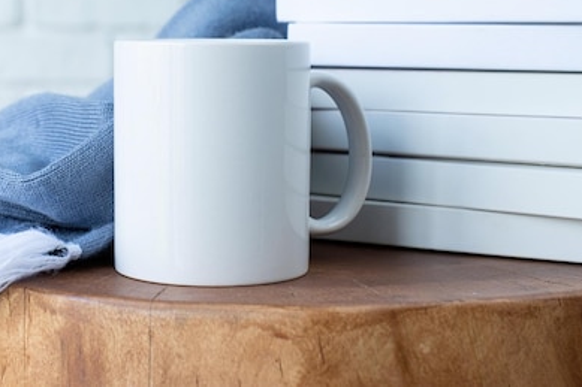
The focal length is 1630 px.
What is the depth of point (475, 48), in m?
0.690
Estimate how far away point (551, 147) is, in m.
0.677
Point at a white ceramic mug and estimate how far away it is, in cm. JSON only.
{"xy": [222, 159], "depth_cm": 63.5}
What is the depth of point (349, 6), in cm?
72.1
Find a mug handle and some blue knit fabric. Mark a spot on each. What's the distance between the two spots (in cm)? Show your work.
Mug handle: at (355, 157), depth ≈ 68.4 cm
Blue knit fabric: at (32, 144), depth ≈ 73.6 cm
Offset in the image plane ≈ 13.9 cm
Depth offset = 73.6 - 68.4 = 5.2 cm
Distance = √(offset in the image plane² + depth offset²) = √(13.9² + 5.2²) = 14.8 cm
